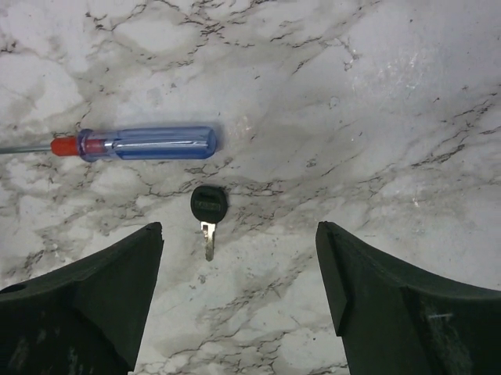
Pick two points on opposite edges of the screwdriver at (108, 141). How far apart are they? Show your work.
Real span ~ 1.9 cm
Endpoints: (108, 131), (109, 159)
Span in the image = sqrt((109 - 108)**2 + (159 - 131)**2) = 28 px
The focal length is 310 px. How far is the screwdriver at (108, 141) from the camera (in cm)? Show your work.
Distance = focal length * real span / span in the image = 310 * 1.9 / 28 = 21.0 cm
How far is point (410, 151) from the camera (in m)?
0.188
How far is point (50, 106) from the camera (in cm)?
22.7
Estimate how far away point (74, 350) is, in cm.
7.5
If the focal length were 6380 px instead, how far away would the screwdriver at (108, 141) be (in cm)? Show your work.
Distance = focal length * real span / span in the image = 6380 * 1.9 / 28 = 432.9 cm
